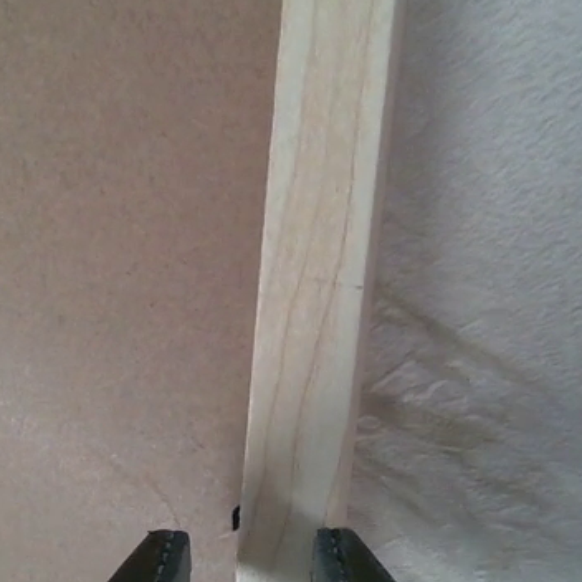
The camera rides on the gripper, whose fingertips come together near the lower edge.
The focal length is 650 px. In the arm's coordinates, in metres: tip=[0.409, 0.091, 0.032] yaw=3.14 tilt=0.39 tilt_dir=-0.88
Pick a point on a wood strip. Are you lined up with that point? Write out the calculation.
Wood strip: pixel (341, 9)
Spot straight below the gripper: (252, 565)
Offset right in the image ≈ 0.011 m
Offset up in the image ≈ 0.077 m
Image right, in the arm's axes = (cos(yaw), sin(yaw)) = (cos(3.14), sin(3.14)) = (-1.000, 0.002)
Image up, in the arm's axes = (-sin(yaw), cos(yaw)) = (-0.002, -1.000)
Move = offset right * image right + offset up * image up = 0.011 * (-1.000, 0.002) + 0.077 * (-0.002, -1.000) = (-0.011, -0.077) m
New position = tip + move = (0.409, 0.091) + (-0.011, -0.077) = (0.398, 0.014) m
Length of the move = sqrt((-0.011)^2 + (-0.077)^2) = 0.078 m
Lined up (within 0.02 m)? 0.078 >= 0.02, so no
